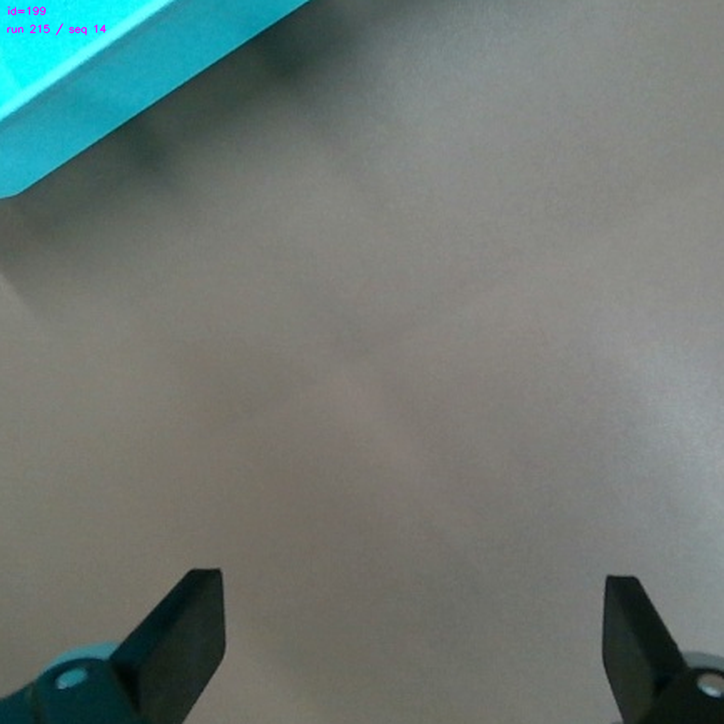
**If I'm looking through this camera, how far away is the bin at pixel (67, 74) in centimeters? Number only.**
22.0

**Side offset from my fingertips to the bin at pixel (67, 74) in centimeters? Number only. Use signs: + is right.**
-12.3

